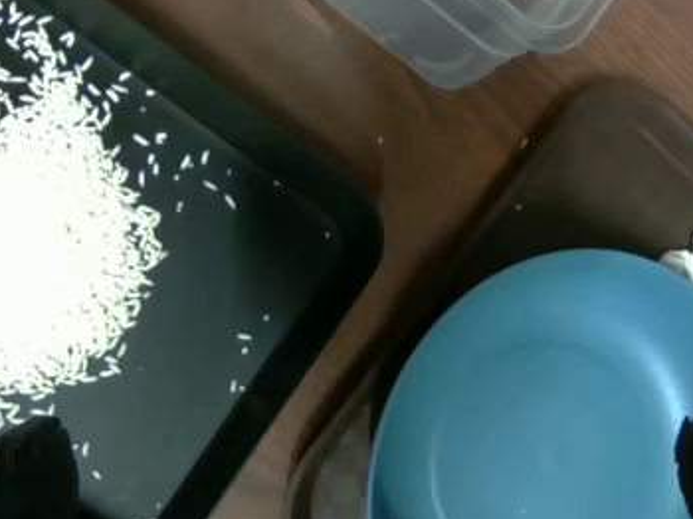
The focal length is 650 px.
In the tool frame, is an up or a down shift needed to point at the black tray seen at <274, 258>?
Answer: In the end effector's frame, the vertical direction toward the black tray seen at <274, 258> is down.
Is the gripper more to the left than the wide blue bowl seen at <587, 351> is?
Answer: yes
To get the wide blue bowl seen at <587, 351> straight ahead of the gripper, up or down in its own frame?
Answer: In the tool frame, the vertical direction toward the wide blue bowl seen at <587, 351> is down.
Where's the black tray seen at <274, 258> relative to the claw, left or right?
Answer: The black tray seen at <274, 258> is positioned to the gripper's left.
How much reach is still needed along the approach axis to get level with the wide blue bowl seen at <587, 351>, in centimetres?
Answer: Counting only the direction the gripper points, the wide blue bowl seen at <587, 351> is ahead of the jaw tips by 19.1 cm.
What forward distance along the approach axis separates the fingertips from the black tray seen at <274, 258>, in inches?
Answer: Moving straight along its axis, the tool tip reaches the level of the black tray seen at <274, 258> after 7.2 in.
